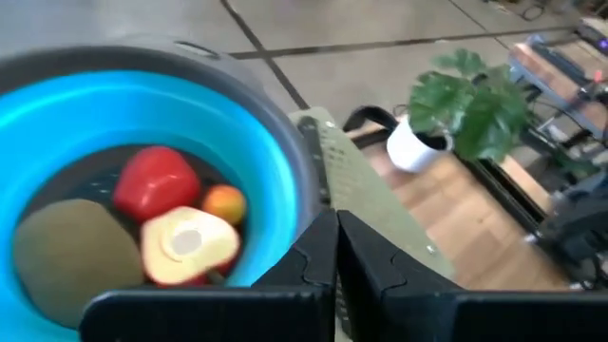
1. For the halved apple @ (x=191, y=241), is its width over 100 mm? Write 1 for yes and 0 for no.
0
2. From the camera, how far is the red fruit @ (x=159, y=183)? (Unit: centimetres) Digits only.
21.6
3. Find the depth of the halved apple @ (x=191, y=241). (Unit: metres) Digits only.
0.186
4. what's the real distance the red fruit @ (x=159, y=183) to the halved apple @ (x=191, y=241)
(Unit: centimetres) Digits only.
5.7
